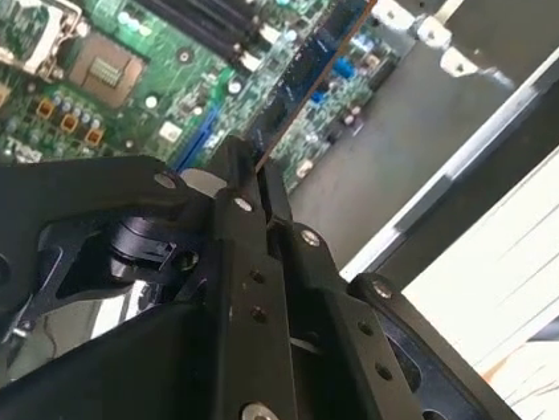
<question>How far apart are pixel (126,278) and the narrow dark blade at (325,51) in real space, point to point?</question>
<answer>Best guess: 8.1cm.</answer>
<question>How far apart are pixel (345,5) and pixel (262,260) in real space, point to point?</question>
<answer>Best guess: 8.0cm.</answer>
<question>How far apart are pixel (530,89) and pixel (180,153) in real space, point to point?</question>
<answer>Best guess: 23.5cm.</answer>
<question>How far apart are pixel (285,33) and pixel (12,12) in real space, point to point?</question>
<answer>Best guess: 17.3cm.</answer>
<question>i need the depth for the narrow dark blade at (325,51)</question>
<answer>The narrow dark blade at (325,51) sits about 14.2cm away.</answer>
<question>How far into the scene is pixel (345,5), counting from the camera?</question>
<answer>About 14.0cm from the camera.</answer>
